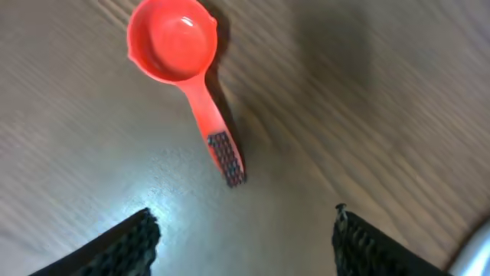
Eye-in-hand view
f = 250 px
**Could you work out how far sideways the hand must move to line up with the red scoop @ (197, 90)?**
0.037 m left.

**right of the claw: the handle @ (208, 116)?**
No.

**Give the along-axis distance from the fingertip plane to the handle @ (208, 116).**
Approximately 0.112 m.

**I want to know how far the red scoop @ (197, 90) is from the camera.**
Approximately 0.190 m.

